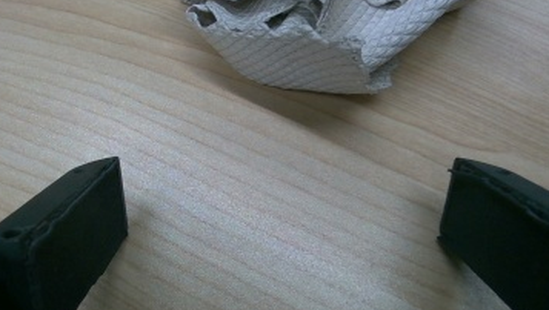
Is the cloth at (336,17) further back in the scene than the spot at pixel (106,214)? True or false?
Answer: True
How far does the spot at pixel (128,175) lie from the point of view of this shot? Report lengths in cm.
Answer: About 10.1 centimeters
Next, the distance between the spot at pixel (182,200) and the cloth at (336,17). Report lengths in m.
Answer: About 0.075 meters
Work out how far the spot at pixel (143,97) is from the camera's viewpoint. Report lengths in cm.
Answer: About 11.3 centimeters
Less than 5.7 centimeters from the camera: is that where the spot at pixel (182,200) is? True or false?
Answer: False
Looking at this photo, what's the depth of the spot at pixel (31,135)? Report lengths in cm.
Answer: About 10.5 centimeters
